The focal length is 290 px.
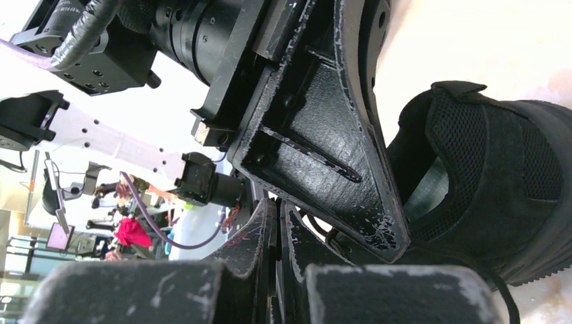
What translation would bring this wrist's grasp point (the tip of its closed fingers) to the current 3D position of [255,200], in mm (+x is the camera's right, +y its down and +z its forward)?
(-53, 47, 401)

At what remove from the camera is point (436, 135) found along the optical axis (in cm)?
12.9

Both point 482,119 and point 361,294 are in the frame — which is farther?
point 482,119

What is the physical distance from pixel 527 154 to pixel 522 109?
0.098 feet

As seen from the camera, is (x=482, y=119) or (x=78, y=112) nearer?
(x=482, y=119)

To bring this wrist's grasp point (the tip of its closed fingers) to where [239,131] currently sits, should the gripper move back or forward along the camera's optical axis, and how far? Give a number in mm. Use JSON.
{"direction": "back", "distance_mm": 19}

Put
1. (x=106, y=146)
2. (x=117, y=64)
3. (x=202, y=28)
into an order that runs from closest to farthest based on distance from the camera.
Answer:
(x=202, y=28)
(x=117, y=64)
(x=106, y=146)

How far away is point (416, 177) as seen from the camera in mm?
198

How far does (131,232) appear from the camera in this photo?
306.9 cm

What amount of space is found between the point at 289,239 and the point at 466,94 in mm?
103

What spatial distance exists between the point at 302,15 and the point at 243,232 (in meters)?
0.083

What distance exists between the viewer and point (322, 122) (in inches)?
4.75

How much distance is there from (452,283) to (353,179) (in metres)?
0.085

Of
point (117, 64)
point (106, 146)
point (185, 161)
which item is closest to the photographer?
point (117, 64)

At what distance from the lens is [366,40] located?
13.6 centimetres

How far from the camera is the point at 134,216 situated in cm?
313.0

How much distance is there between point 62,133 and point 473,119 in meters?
0.451

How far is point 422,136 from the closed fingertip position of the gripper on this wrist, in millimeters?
86

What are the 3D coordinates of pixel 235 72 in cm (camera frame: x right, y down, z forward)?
(-2.2, -3.9, 12.4)

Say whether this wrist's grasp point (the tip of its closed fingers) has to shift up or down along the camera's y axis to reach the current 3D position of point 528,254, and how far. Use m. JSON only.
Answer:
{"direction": "down", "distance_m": 0.024}

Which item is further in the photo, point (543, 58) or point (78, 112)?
point (78, 112)

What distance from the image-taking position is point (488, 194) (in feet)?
0.421

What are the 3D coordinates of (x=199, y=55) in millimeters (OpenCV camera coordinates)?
(-46, -58, 155)

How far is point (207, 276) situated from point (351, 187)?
0.300 ft

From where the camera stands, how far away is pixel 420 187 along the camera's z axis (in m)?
0.200

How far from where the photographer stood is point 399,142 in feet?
0.581

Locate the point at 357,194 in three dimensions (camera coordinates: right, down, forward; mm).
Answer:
(28, 12, 116)
